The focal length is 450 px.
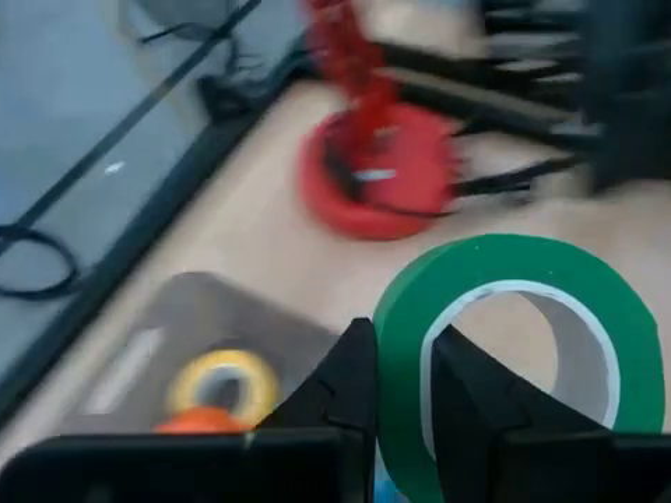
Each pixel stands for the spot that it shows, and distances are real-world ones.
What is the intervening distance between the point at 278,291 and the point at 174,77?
1856 mm

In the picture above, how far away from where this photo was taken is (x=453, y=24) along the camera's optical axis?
1.693 ft

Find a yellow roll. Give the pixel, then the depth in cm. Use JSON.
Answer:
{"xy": [222, 380], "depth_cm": 30.2}

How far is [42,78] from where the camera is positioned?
1957 millimetres

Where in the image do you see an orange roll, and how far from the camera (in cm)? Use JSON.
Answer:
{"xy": [189, 418], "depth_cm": 26.1}

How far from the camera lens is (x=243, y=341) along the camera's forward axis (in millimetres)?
335

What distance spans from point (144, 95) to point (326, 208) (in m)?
1.761

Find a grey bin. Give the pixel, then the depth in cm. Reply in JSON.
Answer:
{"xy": [169, 329], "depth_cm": 29.2}

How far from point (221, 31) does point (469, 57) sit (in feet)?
5.551

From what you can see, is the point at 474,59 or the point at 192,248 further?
the point at 474,59

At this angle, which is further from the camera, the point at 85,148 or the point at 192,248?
the point at 85,148

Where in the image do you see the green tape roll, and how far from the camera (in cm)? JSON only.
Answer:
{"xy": [520, 348], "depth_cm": 31.5}

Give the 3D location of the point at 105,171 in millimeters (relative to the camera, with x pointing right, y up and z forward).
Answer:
(-843, 295, 1695)

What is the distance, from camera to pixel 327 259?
1.218 ft

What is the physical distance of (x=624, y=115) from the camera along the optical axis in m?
0.151

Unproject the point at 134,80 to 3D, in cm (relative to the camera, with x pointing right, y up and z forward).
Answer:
(-82.8, 70.9, 190.7)

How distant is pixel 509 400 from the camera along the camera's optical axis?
0.214 ft

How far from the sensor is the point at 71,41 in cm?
208.9

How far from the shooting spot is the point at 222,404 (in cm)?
30.3

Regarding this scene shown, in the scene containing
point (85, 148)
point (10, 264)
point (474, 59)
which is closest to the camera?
point (474, 59)

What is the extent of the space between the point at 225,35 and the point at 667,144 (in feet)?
6.631
